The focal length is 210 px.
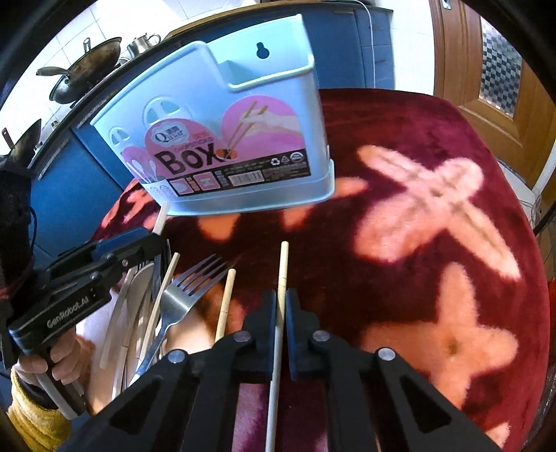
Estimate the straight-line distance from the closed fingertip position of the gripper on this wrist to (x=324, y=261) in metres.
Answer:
0.037

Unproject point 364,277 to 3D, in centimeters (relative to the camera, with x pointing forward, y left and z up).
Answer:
(11.9, -5.1, -2.2)

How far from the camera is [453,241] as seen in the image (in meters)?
0.111

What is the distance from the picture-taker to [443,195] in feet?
0.436

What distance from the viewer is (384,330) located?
3.87 inches

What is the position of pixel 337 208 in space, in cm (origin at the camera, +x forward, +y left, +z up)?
(15.3, -4.4, 2.5)

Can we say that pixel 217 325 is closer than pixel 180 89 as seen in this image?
No

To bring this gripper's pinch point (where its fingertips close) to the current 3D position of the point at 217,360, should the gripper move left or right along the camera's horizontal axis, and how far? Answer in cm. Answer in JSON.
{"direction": "left", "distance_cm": 2.3}

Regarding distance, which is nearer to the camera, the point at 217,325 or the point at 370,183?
the point at 217,325

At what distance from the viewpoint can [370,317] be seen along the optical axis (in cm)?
10.5

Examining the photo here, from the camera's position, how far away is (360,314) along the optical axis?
10.8 centimetres

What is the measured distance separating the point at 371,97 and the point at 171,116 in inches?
11.52

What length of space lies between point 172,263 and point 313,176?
0.123 metres

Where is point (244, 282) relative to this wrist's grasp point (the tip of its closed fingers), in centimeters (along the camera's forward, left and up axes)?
(1.0, 2.4, 0.9)

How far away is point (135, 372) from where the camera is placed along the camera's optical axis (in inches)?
4.58

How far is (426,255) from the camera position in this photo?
11.3 cm

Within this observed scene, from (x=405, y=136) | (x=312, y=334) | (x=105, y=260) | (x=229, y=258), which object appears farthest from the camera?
(x=405, y=136)

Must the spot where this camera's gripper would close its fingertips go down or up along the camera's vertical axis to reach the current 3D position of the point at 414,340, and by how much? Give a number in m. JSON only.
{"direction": "down", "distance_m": 0.018}

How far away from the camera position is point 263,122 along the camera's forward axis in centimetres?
11.4

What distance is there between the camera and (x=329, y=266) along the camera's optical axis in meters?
0.129

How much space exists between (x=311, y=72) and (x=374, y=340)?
0.151 m

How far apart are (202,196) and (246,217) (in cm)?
4.5

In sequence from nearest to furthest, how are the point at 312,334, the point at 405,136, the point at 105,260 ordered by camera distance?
1. the point at 312,334
2. the point at 105,260
3. the point at 405,136

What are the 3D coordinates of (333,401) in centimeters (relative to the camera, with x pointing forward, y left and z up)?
(4.8, -1.6, -4.7)

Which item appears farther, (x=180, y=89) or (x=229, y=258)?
(x=229, y=258)

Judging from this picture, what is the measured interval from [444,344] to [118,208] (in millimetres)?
417

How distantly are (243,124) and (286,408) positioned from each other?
16.6 centimetres
